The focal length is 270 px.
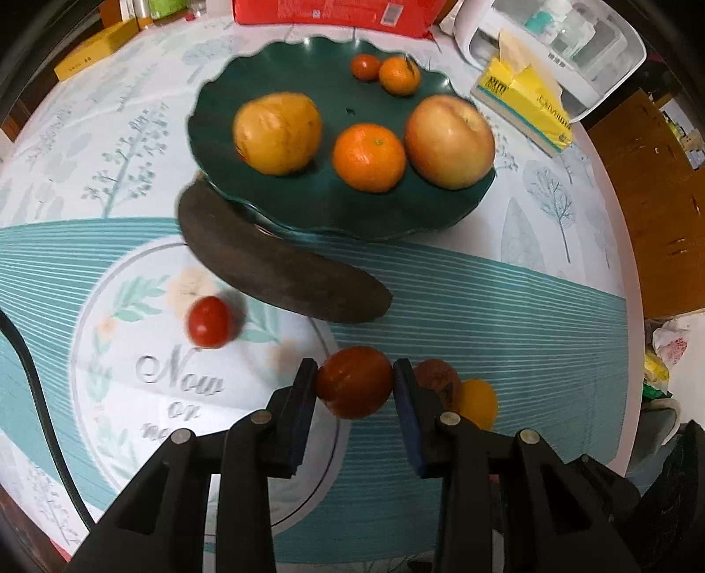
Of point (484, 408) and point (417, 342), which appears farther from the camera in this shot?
point (417, 342)

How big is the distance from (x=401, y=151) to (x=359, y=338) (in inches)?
4.55

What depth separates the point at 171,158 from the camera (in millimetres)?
153

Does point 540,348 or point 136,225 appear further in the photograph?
point 540,348

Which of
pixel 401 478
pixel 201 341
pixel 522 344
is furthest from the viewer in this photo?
pixel 522 344

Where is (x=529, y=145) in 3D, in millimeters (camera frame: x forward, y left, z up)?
(240, -220, 189)

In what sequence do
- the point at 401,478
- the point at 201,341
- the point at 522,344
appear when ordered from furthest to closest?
the point at 522,344 > the point at 401,478 > the point at 201,341

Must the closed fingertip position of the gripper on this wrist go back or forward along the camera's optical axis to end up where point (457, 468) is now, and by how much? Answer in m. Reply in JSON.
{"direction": "back", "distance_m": 0.073}

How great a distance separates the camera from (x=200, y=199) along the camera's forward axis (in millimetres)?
126

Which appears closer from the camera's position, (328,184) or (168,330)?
(168,330)

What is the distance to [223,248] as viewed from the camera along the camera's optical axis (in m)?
0.123

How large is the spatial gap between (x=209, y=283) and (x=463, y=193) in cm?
17.8

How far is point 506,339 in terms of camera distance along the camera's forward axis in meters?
0.176

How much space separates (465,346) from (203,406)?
0.168 meters

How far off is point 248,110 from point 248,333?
12.6 cm

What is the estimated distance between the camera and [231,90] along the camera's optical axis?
15.4 centimetres

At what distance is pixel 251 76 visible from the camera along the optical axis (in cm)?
16.3

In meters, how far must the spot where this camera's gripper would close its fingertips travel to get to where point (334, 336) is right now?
0.028

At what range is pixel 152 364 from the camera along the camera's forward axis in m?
0.127

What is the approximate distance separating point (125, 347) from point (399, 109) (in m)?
0.278

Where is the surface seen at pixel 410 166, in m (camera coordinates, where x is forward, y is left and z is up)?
(0.179, -0.044, 0.097)

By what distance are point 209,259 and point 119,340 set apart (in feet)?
0.288

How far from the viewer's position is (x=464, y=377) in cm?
16.3

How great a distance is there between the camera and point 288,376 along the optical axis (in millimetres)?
144

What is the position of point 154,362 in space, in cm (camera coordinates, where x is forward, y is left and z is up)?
(12.8, 11.7, -3.8)

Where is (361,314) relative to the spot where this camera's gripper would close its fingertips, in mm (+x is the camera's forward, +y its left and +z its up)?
(8, -6, 27)

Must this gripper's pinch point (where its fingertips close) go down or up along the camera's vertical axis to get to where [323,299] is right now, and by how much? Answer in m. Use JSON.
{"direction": "up", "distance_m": 0.035}
